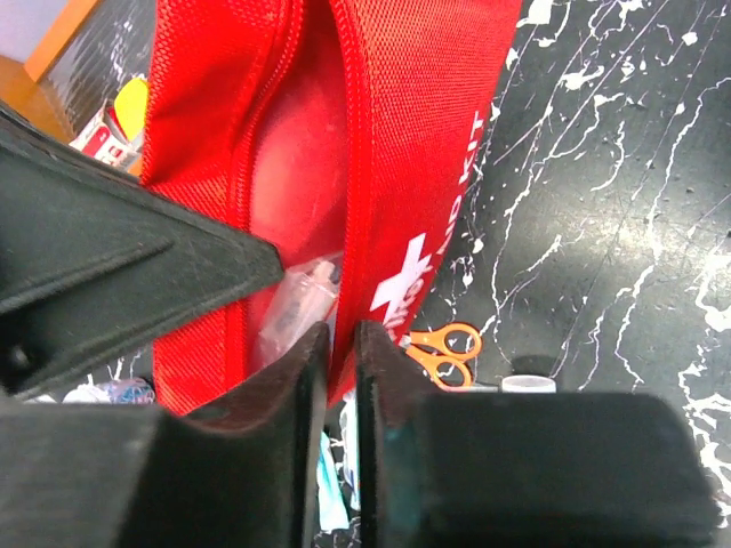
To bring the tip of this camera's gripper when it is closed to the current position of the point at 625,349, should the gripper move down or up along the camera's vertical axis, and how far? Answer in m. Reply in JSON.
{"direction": "down", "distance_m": 0.023}

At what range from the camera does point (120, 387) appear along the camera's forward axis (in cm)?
39.1

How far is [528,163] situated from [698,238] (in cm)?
9.7

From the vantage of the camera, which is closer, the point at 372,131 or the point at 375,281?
the point at 372,131

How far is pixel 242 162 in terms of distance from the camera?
13.1 cm

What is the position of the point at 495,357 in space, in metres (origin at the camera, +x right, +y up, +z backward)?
(0.081, -0.050, -0.281)

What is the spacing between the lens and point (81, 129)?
43.1 centimetres

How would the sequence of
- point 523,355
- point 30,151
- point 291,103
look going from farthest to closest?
1. point 523,355
2. point 291,103
3. point 30,151

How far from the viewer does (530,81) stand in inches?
10.48

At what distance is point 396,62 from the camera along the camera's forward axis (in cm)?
11.2

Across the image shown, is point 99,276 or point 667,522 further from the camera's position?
point 99,276

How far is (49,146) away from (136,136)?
0.993ft

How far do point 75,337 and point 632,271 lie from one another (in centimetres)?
26.0

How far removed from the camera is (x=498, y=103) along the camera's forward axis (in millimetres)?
274

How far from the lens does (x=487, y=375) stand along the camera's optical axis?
0.928 ft

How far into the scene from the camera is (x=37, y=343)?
0.380 ft

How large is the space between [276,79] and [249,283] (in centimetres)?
6.0

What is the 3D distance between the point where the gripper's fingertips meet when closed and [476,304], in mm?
156

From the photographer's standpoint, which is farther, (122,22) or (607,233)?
(122,22)

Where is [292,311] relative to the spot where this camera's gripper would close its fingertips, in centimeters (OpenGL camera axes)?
(-1.6, 0.6, -0.1)

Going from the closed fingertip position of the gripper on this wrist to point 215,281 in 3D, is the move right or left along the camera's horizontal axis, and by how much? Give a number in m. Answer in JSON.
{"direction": "left", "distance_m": 0.037}

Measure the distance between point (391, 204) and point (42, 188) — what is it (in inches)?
3.50

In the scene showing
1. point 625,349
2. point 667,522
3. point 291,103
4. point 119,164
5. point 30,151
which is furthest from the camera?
point 119,164

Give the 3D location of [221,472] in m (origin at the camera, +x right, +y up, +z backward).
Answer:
(-0.015, -0.020, -0.045)

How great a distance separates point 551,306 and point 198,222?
212 millimetres

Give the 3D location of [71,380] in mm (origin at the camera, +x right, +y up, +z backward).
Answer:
(-74, -26, -112)

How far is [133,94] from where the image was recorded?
1.224 ft
